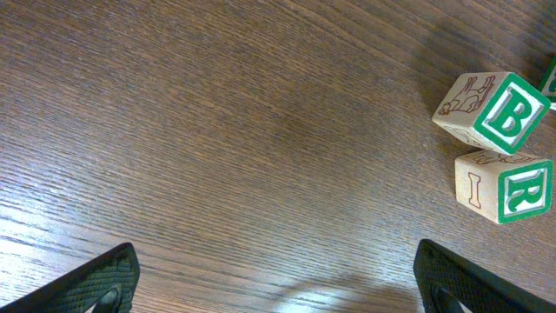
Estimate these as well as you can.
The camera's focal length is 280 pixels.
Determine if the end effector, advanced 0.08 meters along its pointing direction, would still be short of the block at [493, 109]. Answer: No.
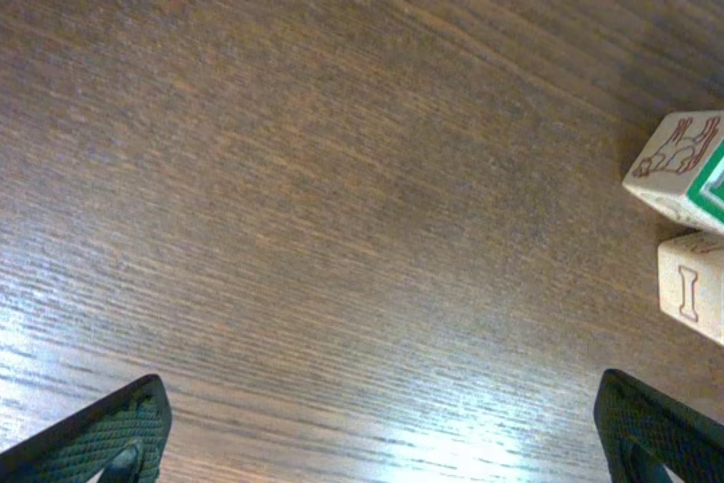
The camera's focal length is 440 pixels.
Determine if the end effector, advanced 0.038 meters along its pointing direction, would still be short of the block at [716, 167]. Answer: Yes.
